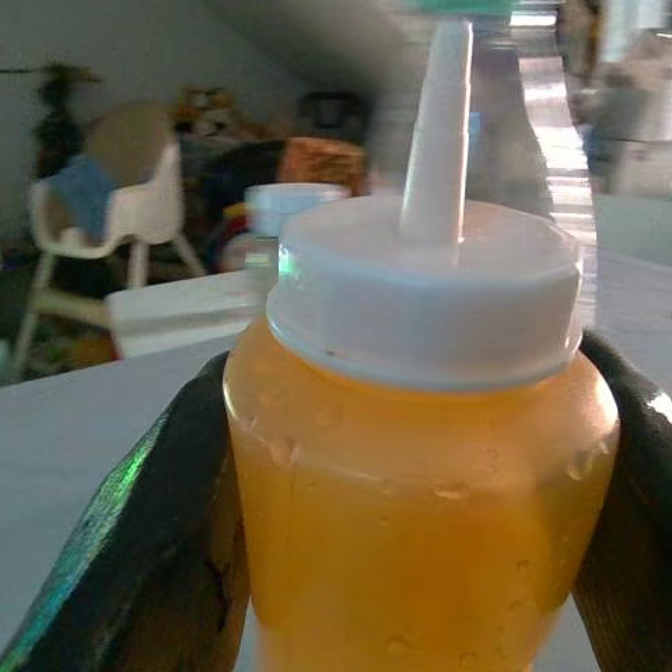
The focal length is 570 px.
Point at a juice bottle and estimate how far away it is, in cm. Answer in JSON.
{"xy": [374, 343], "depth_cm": 5.6}
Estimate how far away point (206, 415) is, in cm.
6.5
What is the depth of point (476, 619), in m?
0.06
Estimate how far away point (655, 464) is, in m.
0.06
